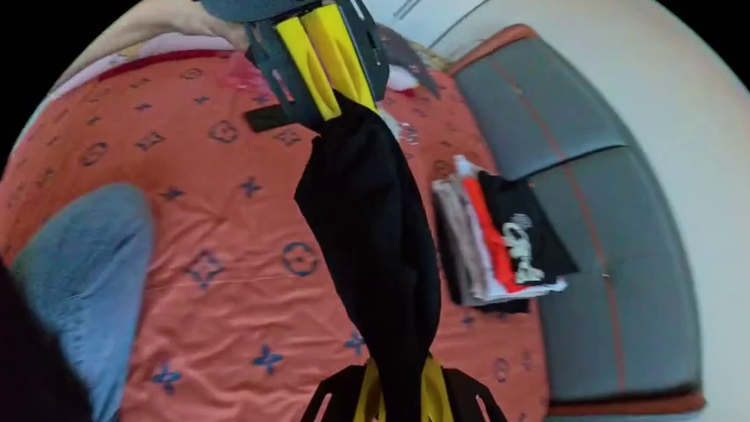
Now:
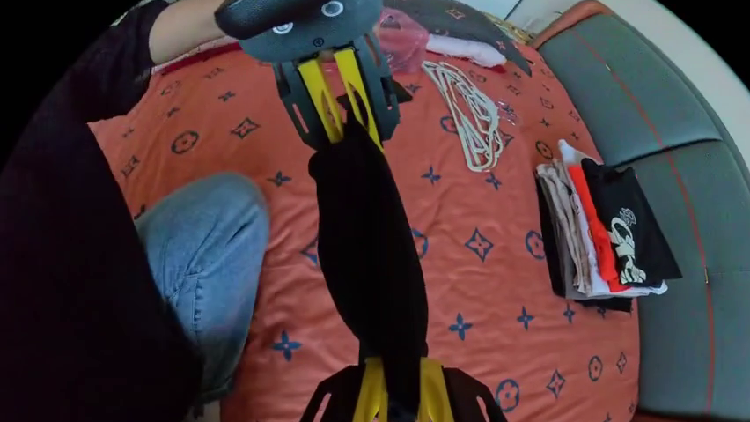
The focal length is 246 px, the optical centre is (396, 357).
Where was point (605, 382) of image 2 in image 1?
[513, 382]
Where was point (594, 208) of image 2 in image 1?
[489, 216]
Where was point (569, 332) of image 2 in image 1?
[470, 338]
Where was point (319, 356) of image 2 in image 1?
[203, 387]
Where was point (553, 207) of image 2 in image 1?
[447, 219]
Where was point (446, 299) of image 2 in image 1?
[339, 315]
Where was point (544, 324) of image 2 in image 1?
[444, 333]
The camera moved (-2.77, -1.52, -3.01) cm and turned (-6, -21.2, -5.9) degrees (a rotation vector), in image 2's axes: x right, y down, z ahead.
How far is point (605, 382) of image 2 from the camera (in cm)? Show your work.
Same point in image 1: (513, 382)
Lens distortion: too large to triangulate
Estimated depth ≈ 63.2 cm
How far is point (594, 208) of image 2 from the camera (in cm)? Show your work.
Same point in image 1: (489, 216)
Lens distortion: too large to triangulate
Estimated depth ≈ 40.3 cm
